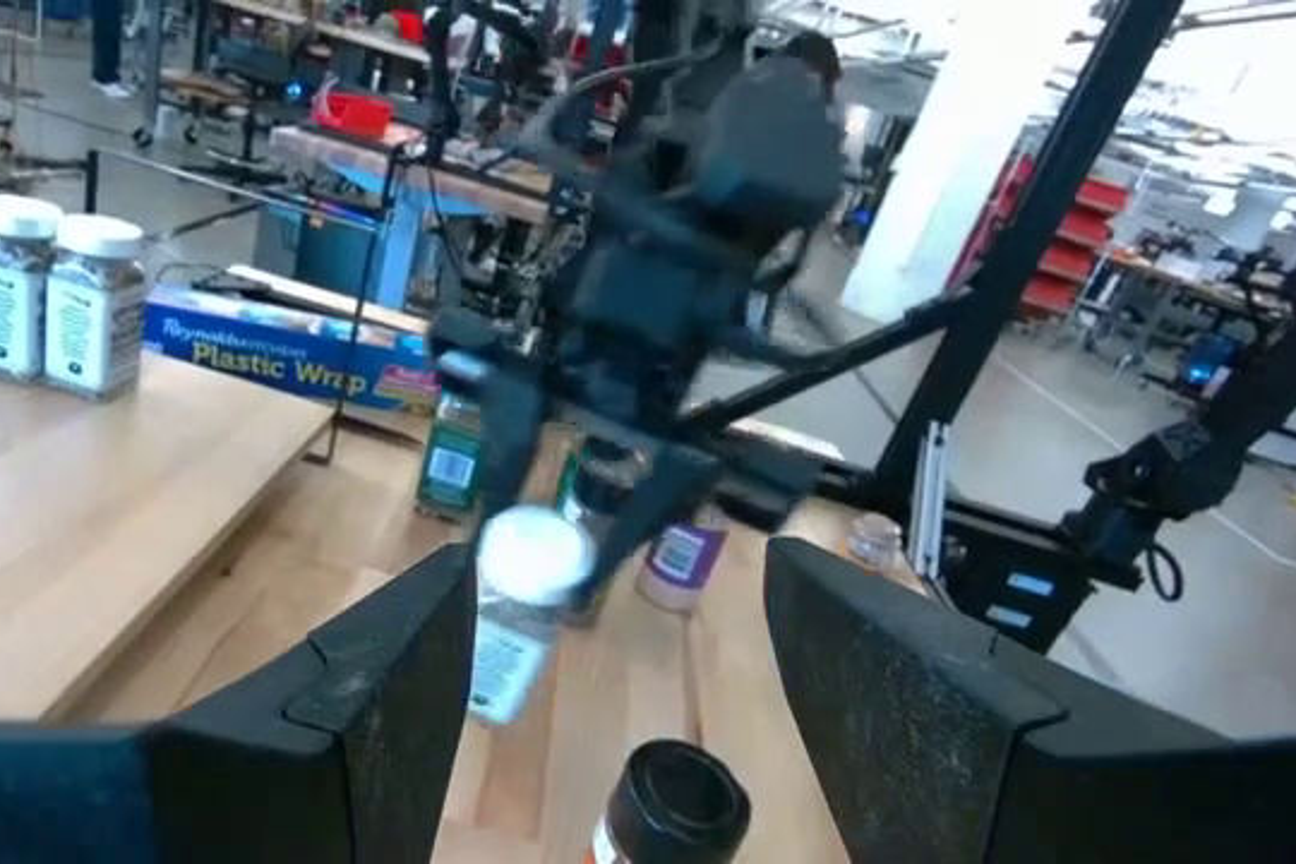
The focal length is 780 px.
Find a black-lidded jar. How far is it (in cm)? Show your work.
Position in the image: (678, 805)
Opposite edges: (608, 801), (750, 801)
Apparent size = 750 - 608 = 142 px
True size: about 4.8 cm
Distance = focal length * true size / apparent size = 780 * 4.8 / 142 = 26.4 cm
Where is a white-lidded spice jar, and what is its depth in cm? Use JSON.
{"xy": [6, 255], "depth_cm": 44.5}
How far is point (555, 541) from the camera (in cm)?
32.2
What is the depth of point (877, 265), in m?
4.29
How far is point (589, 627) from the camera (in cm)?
49.6
